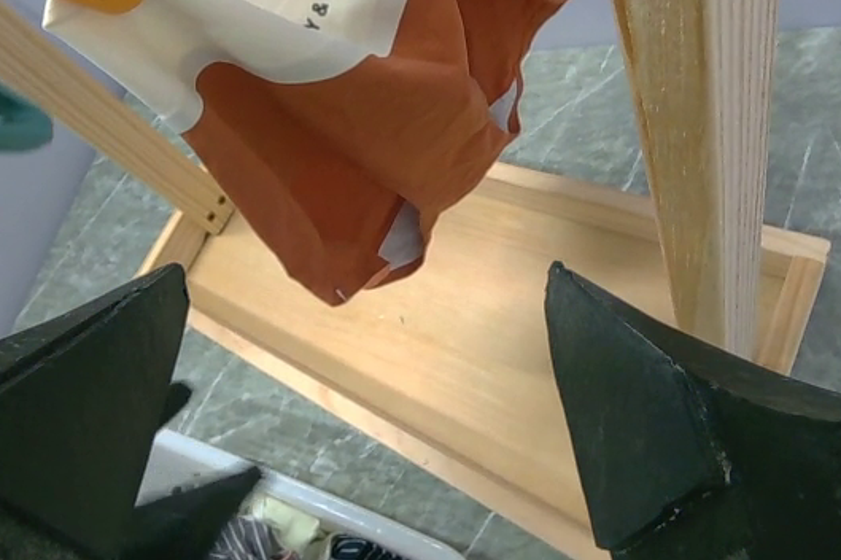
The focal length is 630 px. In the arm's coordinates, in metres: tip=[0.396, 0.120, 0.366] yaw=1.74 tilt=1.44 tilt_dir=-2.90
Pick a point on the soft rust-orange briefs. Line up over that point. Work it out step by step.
Soft rust-orange briefs: pixel (388, 128)
Spot straight below the gripper: (626, 474)
Offset right in the picture: about -0.025 m
Offset up in the picture: about 0.096 m
Picture right, in the arm's axes = (cos(yaw), sin(yaw)) = (cos(1.74), sin(1.74)) = (-0.168, 0.986)
Picture up, in the arm's axes = (-sin(yaw), cos(yaw)) = (-0.986, -0.168)
Move = offset right * picture right + offset up * picture up = -0.025 * (-0.168, 0.986) + 0.096 * (-0.986, -0.168) = (-0.090, -0.041) m
New position = tip + move = (0.396, 0.120) + (-0.090, -0.041) = (0.306, 0.079) m
Distance to move = sqrt((-0.090)^2 + (-0.041)^2) = 0.099 m
Lined up before moving (within 0.02 m)? 0.099 >= 0.02, so no
